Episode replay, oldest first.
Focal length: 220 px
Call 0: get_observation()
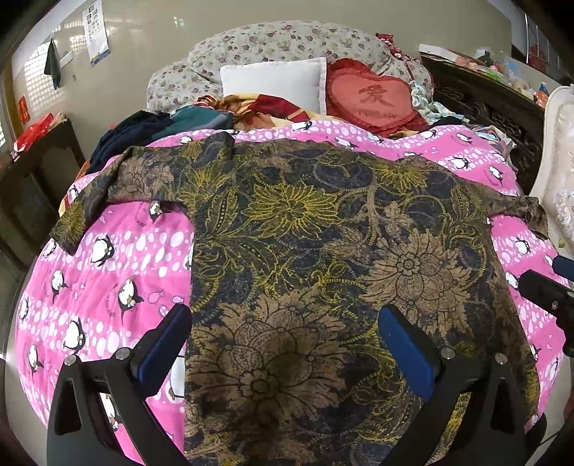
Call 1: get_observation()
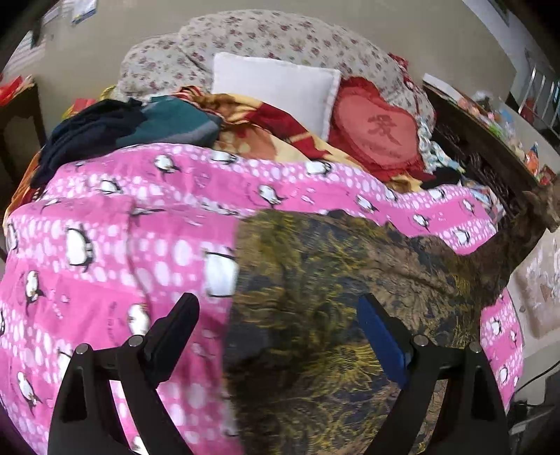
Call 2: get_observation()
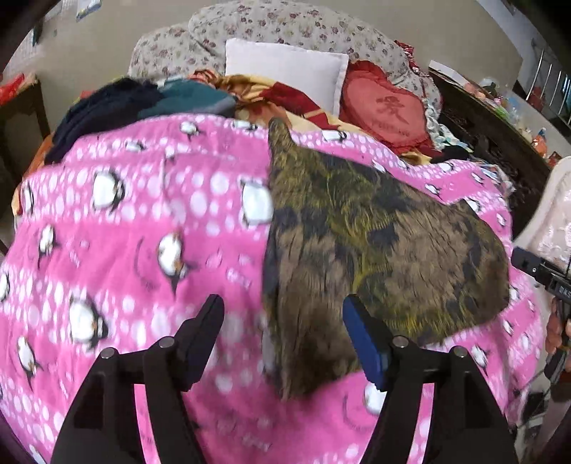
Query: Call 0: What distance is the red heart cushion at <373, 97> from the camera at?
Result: Around 0.631 m.
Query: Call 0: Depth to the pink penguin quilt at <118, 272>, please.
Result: Close to 0.224 m.
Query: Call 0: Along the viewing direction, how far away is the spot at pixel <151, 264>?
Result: 0.226 m or so.
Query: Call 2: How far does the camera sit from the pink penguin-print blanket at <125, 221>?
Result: Around 0.178 m.
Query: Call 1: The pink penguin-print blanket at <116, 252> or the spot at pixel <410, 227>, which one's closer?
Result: The pink penguin-print blanket at <116, 252>.
